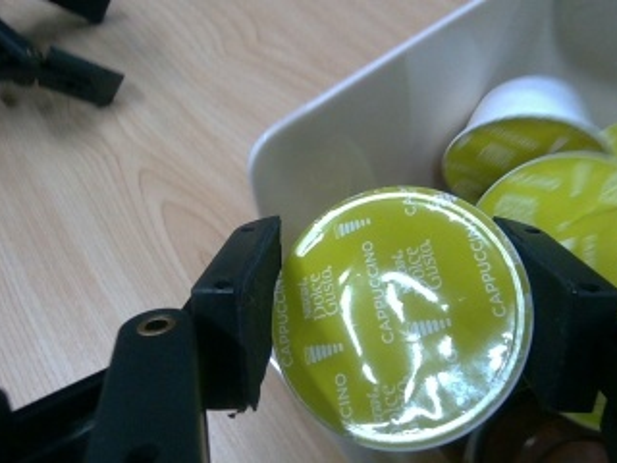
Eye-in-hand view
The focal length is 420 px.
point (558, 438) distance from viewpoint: 7.6 centimeters
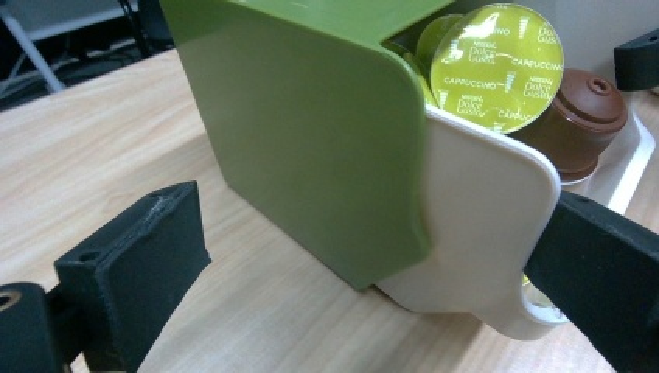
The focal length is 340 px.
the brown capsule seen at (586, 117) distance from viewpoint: 14.0 centimeters
